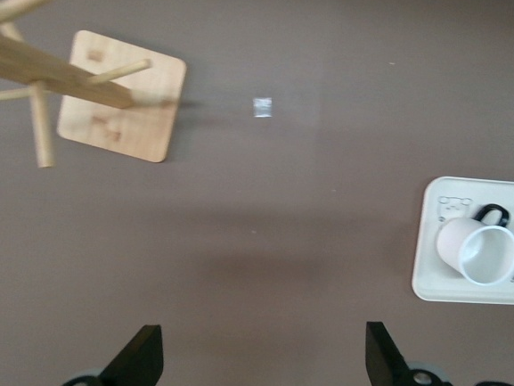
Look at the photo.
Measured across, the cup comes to 0.112m.
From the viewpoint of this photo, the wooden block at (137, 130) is 0.527m away.
